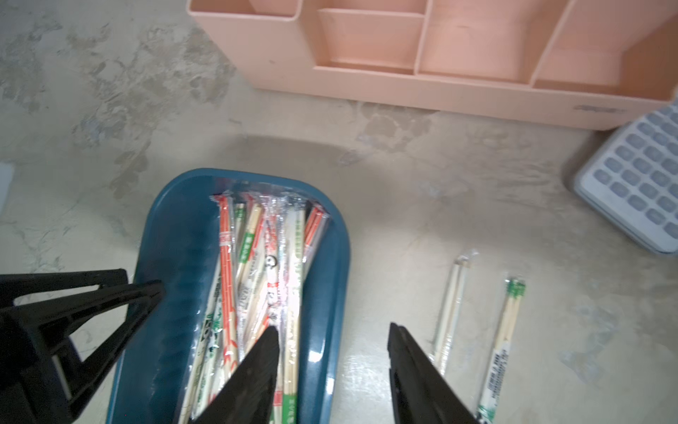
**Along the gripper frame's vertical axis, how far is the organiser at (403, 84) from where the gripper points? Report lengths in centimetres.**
8.7 up

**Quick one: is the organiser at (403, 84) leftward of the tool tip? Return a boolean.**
False

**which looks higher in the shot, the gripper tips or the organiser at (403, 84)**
The organiser at (403, 84)

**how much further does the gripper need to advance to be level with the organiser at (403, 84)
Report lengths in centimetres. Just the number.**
15.4

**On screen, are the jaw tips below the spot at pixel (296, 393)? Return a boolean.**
False

